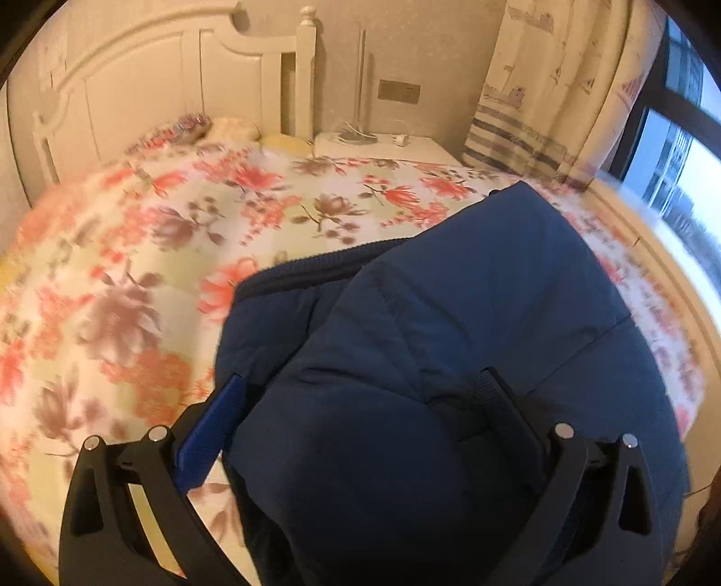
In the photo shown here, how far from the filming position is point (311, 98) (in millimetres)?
856

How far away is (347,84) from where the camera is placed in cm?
87.0

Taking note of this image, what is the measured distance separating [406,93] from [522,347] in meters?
1.189

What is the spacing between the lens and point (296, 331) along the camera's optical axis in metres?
0.133

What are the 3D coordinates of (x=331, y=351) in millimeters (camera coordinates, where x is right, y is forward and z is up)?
(-11, 111, -23)

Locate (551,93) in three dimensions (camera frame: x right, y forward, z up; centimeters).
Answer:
(60.8, 53.8, 64.0)

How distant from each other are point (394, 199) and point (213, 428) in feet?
1.136

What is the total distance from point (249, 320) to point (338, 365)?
60 mm

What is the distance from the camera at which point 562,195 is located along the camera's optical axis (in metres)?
0.493

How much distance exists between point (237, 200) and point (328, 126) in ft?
2.954

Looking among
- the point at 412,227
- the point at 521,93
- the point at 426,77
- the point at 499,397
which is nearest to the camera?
the point at 499,397

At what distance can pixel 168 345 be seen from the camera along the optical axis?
0.173m

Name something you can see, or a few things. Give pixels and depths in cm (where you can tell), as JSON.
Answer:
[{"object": "curtain", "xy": [554, 90]}, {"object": "navy padded jacket", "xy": [451, 338], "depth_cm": 11.8}, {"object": "window", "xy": [676, 158]}, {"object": "floral bedspread", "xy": [135, 280], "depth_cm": 18.1}, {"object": "nightstand", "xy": [383, 144], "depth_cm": 93.7}, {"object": "white headboard", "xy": [158, 90]}]

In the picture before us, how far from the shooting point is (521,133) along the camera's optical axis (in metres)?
0.742

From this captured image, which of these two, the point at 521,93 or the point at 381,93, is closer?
the point at 521,93

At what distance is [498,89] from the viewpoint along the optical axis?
27.01 inches

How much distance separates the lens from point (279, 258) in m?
0.262

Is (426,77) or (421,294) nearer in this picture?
(421,294)
